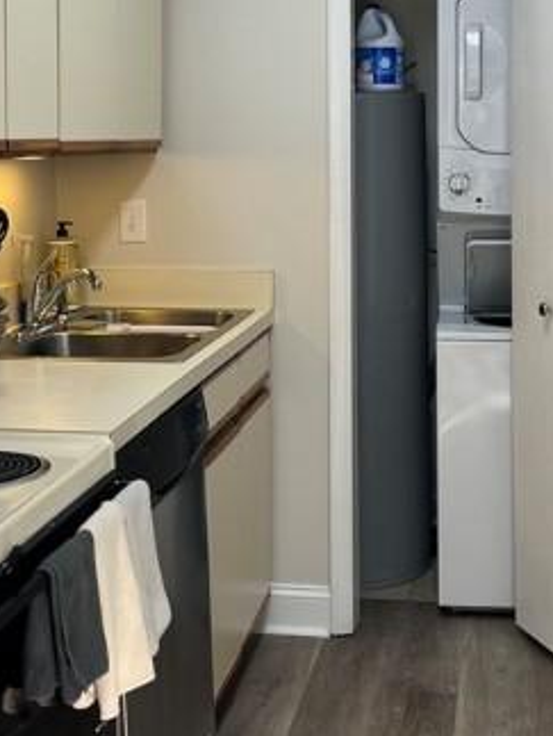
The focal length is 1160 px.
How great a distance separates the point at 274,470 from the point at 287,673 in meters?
0.53

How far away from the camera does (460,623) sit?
354 centimetres

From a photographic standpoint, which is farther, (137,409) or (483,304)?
(483,304)

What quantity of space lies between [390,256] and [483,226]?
362 mm

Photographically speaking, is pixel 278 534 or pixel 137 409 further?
pixel 278 534

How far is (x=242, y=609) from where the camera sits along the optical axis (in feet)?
9.92

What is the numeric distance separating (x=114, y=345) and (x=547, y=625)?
1.40 meters

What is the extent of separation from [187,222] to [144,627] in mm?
1655

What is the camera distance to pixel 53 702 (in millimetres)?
1700

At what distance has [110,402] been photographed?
2143mm

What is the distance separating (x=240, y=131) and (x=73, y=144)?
745mm

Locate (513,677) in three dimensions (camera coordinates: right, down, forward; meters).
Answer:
(0.62, 0.80, 3.19)

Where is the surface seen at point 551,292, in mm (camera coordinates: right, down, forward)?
(734, -201, 3077)

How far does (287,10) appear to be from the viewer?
3143 millimetres

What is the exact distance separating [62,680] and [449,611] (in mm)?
2133

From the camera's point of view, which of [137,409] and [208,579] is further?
[208,579]

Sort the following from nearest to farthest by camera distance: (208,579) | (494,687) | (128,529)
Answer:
(128,529) → (208,579) → (494,687)

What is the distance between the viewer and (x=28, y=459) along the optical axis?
5.98 ft

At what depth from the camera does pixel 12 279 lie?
123 inches

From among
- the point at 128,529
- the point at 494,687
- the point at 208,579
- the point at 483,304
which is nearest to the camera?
the point at 128,529

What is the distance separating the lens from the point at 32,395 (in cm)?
225

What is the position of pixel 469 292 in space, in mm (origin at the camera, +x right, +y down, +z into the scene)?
(629, -246, 3760)

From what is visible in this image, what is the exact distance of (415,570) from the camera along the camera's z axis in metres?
3.86
